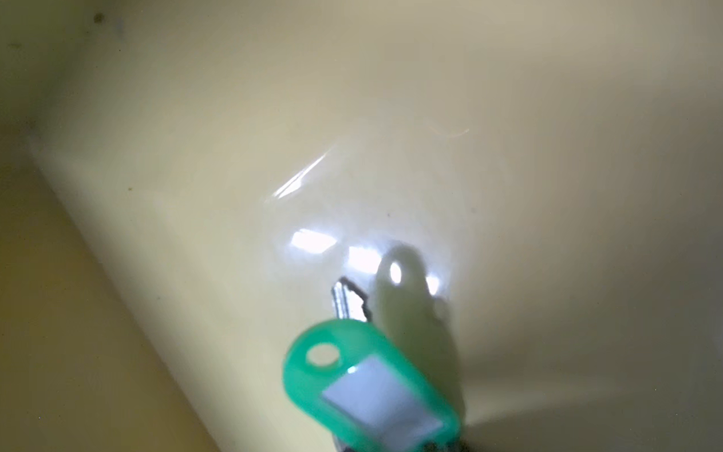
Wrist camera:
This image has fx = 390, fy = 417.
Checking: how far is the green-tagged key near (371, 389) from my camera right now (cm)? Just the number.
8.0
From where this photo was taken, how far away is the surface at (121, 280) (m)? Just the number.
0.127
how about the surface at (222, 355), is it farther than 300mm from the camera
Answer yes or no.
no
